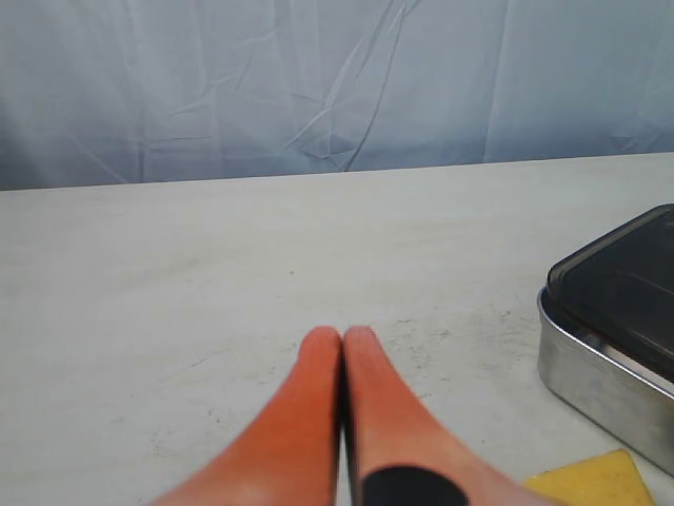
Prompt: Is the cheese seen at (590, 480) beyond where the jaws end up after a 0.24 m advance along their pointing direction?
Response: Nope

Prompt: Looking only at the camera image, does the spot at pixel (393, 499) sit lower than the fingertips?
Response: Yep

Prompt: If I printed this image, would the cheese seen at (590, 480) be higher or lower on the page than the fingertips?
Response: Lower

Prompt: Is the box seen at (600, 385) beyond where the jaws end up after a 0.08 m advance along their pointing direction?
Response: Yep

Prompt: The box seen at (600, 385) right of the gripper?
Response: Yep

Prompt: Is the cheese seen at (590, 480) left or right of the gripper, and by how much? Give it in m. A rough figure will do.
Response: Right 0.13 m

